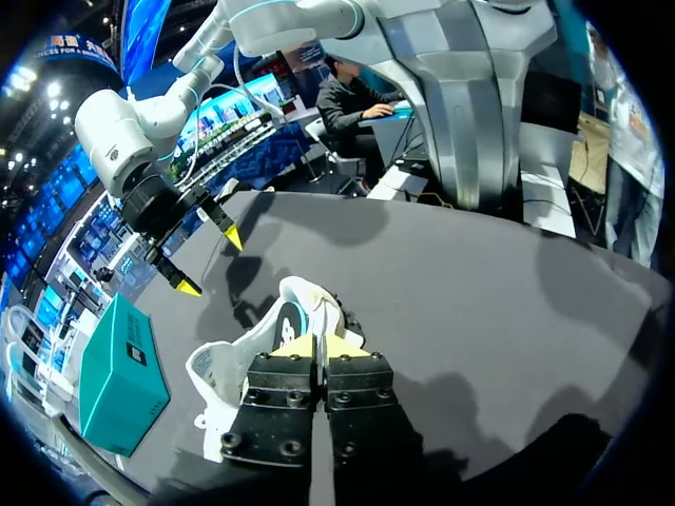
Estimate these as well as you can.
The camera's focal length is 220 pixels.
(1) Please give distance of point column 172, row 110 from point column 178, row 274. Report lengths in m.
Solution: 0.318
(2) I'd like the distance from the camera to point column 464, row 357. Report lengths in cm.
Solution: 19.9
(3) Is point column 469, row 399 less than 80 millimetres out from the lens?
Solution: no
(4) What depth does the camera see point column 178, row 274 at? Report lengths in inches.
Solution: 10.2
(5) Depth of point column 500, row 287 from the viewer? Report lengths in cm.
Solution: 23.1
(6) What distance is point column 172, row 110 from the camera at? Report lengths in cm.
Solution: 28.1
